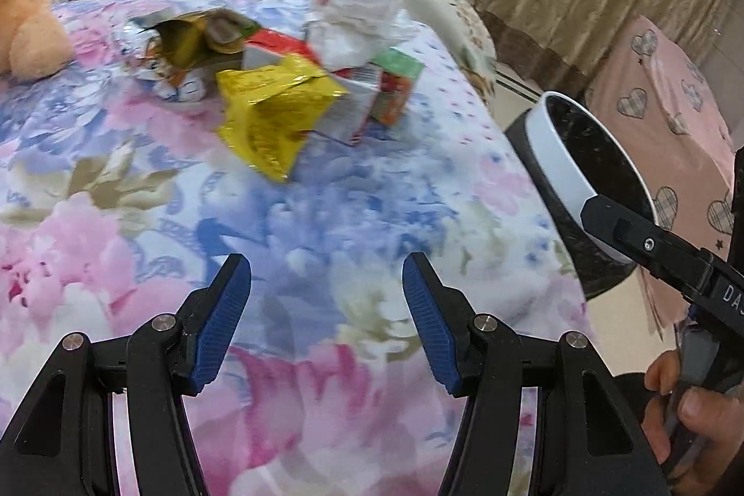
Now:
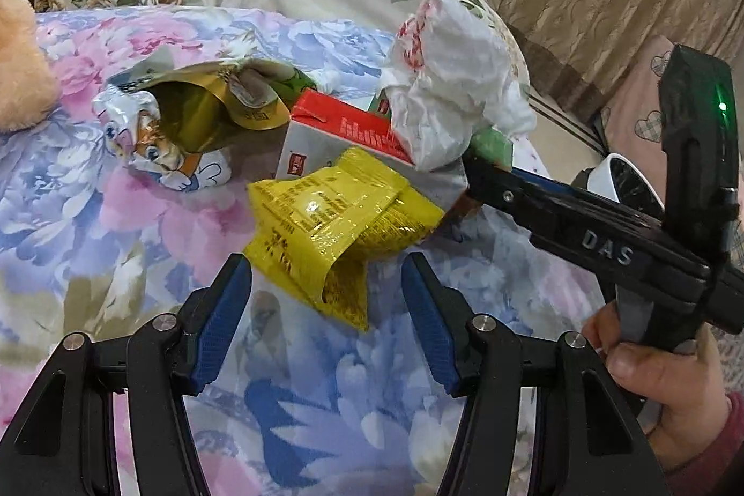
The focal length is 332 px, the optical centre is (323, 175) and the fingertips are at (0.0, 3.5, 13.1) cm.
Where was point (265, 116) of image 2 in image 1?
[231, 47]
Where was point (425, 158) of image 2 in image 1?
[329, 59]
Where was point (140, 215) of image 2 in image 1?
[134, 119]
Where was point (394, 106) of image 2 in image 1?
[312, 32]
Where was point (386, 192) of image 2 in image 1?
[301, 76]
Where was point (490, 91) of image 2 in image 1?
[380, 15]
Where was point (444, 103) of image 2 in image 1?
[347, 27]
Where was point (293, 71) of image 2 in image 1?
[253, 23]
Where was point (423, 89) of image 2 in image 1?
[328, 17]
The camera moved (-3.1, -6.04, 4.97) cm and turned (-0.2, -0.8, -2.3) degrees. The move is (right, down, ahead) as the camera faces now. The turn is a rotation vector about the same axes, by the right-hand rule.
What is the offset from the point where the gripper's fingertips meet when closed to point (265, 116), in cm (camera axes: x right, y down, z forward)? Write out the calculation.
Same point in image 1: (231, 47)
Lens distortion: too large to triangulate
Estimated depth ≈ 13.7 cm
Right of the camera = (x − centre x) × depth / focal length = (265 − 323) × 13.7 / 332 = -2.4 cm
Down from the camera = (y − centre y) × depth / focal length = (116 − 175) × 13.7 / 332 = -2.4 cm
Offset = (right, down, depth) − fingertips = (-2.4, -2.4, 13.7) − (0.0, 3.5, 13.1) = (-2.4, -5.9, 0.6) cm
Would the fingertips close on that exact spot? no
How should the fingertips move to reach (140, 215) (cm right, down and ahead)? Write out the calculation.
Same point in image 1: (134, 119)
Lens distortion: too large to triangulate
Estimated depth ≈ 14.0 cm
Right of the camera ≈ -8.7 cm
Down from the camera ≈ 1.9 cm
Offset = (right, down, depth) − fingertips = (-8.7, 1.9, 14.0) − (0.0, 3.5, 13.1) = (-8.7, -1.6, 0.9) cm
Would the fingertips close on that exact spot? no
